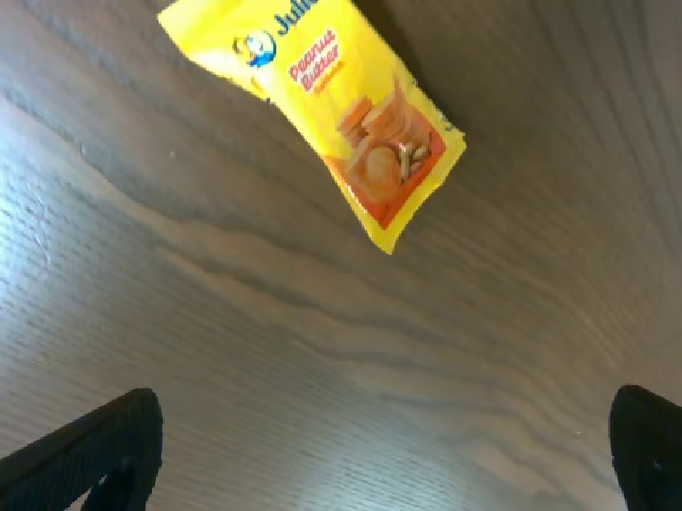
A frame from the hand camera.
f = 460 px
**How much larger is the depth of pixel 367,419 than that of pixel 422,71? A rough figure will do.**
3 inches

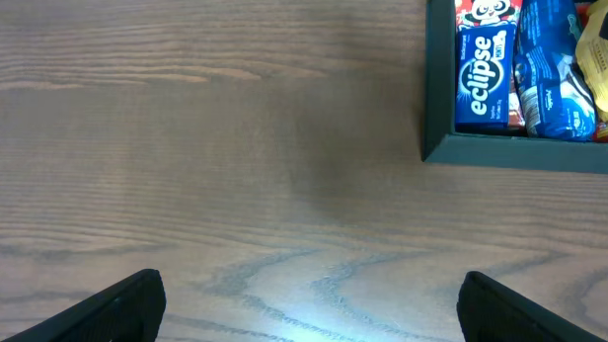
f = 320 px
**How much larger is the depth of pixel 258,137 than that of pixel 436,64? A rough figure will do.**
2 inches

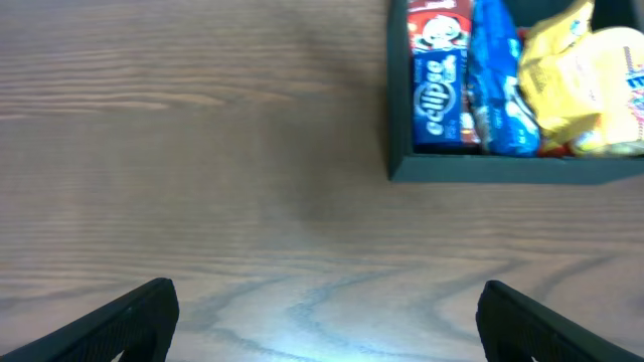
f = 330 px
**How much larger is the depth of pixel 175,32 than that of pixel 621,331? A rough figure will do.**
4 inches

